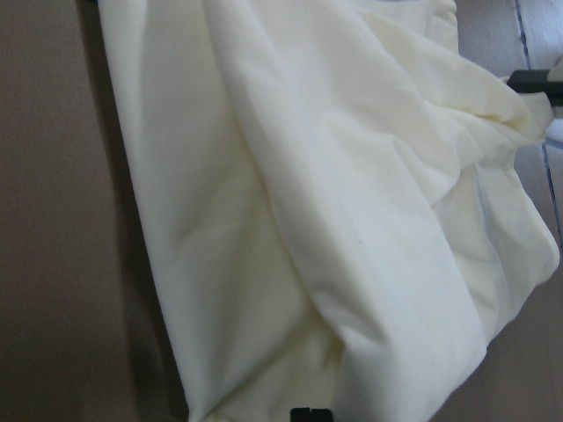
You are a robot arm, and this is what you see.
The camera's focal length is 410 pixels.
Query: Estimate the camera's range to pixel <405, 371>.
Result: 6 inches
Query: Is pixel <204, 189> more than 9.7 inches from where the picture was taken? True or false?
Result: False
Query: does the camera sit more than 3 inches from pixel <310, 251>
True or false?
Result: True
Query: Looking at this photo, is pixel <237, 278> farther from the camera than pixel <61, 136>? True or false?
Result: True
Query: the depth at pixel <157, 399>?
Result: 6 inches
